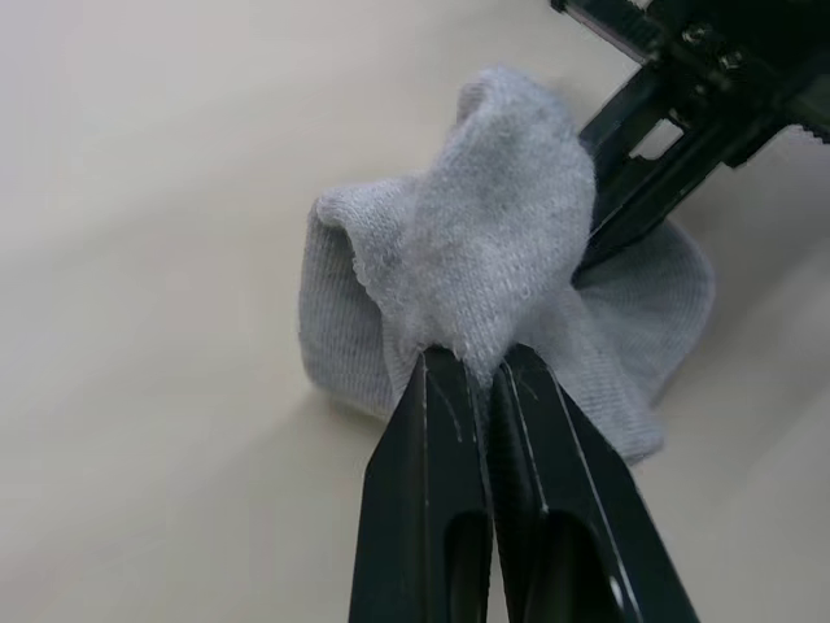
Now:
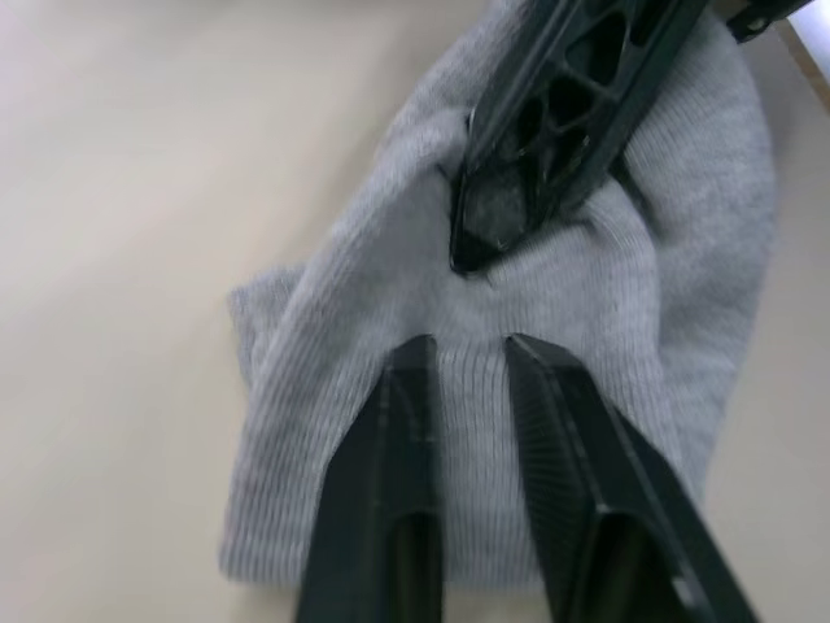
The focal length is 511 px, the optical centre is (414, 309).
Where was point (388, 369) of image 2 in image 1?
on the gripper
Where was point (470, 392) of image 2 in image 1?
moved
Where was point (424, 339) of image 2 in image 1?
moved
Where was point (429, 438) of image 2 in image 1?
on the gripper
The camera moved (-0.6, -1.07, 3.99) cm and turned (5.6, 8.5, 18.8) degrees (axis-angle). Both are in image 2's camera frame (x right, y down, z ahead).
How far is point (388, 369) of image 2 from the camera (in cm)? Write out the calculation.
Same point in image 1: it moves with the camera, so can't triangulate
Depth by eye: about 8.0 cm
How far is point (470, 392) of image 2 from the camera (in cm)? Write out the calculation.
Same point in image 1: it moved, so can't triangulate
Depth by eye: about 9.8 cm
